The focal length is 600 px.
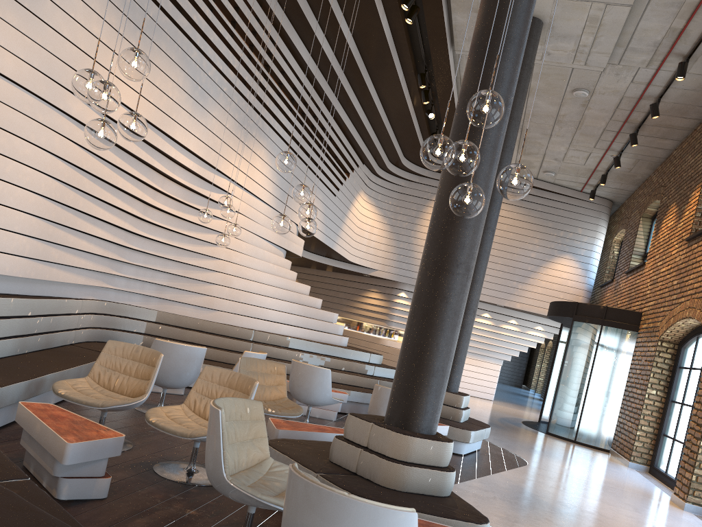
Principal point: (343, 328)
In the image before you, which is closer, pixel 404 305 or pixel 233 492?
pixel 233 492

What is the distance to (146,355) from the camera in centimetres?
495

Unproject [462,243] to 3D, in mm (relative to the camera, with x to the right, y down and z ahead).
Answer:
(800, -574, 4082)

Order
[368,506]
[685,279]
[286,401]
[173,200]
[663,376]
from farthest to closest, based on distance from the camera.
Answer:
[663,376], [685,279], [173,200], [286,401], [368,506]

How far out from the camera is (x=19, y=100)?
4.59 metres

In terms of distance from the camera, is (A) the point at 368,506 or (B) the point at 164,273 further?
(B) the point at 164,273

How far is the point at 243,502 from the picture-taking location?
10.2 feet

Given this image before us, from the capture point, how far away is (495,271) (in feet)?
53.6

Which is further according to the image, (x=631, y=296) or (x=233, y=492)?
(x=631, y=296)

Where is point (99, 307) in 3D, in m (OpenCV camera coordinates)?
(-3.05, -0.26, 7.53)

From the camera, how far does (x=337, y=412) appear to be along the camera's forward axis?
8.13 meters

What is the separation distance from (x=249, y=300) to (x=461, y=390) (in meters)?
10.3

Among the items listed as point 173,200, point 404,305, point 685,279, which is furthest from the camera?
point 404,305

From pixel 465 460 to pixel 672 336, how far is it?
491cm

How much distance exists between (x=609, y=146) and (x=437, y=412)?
35.1 feet

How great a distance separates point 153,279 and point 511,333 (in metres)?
12.1

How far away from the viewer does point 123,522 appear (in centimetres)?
330

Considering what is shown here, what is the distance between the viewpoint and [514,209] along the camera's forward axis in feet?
53.5

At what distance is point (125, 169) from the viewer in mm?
6233

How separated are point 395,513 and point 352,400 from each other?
22.5ft

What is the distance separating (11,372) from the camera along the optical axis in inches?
185

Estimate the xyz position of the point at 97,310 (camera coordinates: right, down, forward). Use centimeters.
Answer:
(-306, -23, 750)

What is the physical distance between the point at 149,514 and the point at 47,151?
3.34 metres
